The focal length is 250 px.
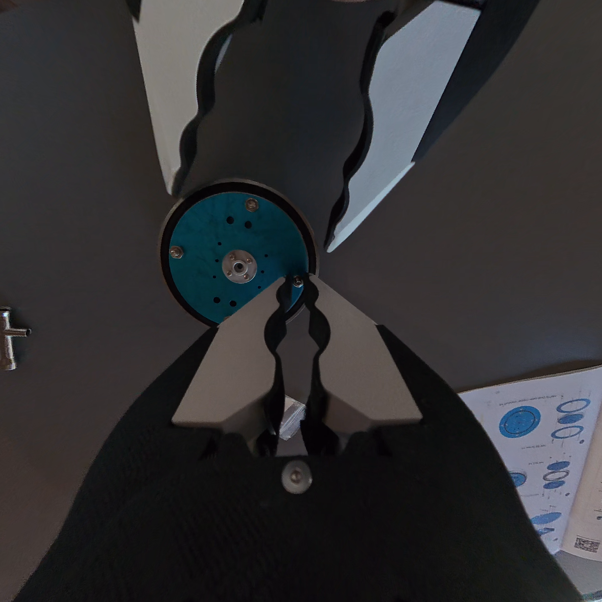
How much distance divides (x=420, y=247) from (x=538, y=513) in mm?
359

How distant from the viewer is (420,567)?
4.0cm

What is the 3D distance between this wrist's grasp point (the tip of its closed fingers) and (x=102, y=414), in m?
0.202

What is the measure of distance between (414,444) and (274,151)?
0.534 feet

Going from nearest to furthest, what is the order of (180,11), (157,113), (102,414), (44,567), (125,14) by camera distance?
(44,567) → (180,11) → (157,113) → (125,14) → (102,414)

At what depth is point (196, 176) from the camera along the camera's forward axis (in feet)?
0.511

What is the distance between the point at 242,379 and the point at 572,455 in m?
0.378

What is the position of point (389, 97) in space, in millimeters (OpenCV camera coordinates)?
(30, -68, 85)

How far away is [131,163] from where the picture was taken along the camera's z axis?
151mm

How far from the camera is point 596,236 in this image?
18.6 centimetres

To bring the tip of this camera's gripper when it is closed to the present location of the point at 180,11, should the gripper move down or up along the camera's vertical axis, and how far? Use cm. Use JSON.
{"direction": "up", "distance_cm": 7.0}

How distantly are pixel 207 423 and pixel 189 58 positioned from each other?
0.362ft

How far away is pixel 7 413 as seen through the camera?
0.201 m

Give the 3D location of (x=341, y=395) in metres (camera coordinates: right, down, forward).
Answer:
(0.011, 0.026, 0.070)

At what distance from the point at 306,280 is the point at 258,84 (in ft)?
0.380

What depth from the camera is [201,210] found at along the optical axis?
0.449 ft

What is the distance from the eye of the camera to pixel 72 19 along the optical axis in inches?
5.05

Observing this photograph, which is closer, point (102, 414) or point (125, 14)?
point (125, 14)

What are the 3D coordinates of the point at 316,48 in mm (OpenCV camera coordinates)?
(8, -139, 139)

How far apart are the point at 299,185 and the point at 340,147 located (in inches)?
1.29

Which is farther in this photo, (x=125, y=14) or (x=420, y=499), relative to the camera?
(x=125, y=14)

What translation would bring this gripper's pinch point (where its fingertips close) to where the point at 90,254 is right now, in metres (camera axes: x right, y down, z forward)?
(-0.137, -0.017, 0.013)

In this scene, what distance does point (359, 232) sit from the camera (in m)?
0.174

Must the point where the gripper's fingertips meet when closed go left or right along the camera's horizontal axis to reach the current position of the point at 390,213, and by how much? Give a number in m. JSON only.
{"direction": "right", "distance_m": 0.063}

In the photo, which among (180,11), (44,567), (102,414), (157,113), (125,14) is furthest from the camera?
(102,414)

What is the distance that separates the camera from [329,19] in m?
0.135

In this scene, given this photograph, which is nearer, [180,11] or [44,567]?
[44,567]
